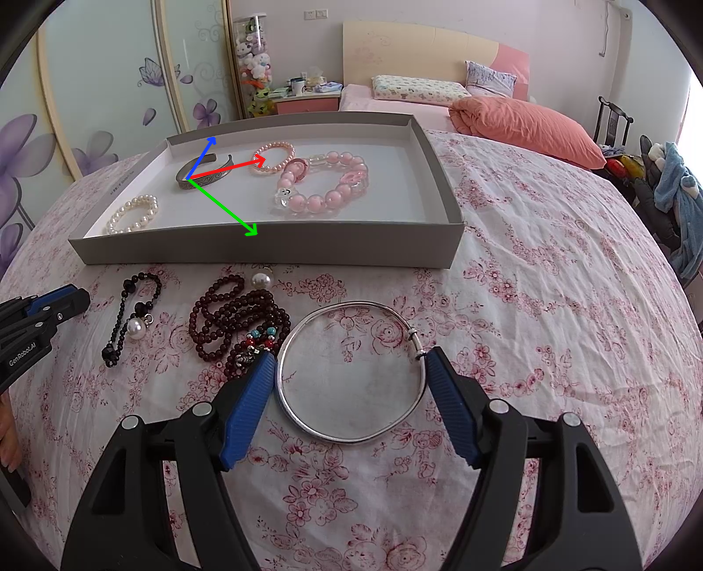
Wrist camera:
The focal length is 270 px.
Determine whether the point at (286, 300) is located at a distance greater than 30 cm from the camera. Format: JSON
{"estimate": false}
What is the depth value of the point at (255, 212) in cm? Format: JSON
{"estimate_cm": 19.3}
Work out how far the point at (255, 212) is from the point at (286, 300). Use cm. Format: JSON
{"estimate_cm": 8.8}
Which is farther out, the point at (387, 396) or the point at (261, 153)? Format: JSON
{"estimate": "point at (261, 153)"}
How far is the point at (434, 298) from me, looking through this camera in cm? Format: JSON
{"estimate_cm": 14.4}
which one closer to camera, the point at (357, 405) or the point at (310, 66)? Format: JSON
{"estimate": "point at (357, 405)"}
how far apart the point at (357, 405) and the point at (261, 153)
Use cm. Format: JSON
{"estimate_cm": 26.5}
